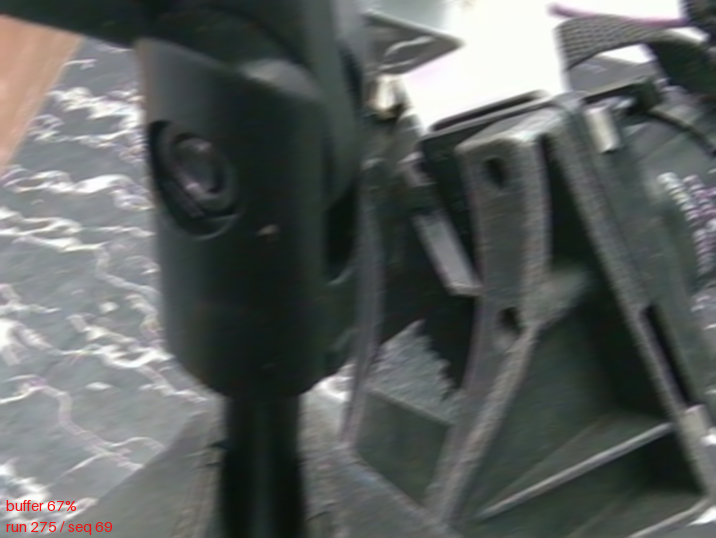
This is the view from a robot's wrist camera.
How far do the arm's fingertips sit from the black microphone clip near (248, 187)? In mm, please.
80 mm
